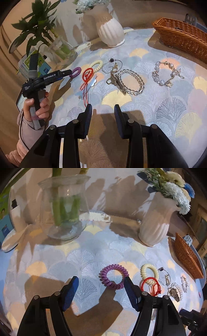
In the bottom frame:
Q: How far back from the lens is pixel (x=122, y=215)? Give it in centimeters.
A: 27.2
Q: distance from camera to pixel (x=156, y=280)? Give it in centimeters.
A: 14.0
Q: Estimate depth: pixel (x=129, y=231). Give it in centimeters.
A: 25.4
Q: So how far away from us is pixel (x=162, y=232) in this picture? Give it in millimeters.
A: 172
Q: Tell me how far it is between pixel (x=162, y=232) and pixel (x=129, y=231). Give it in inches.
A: 4.5
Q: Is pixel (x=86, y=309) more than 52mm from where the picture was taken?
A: yes
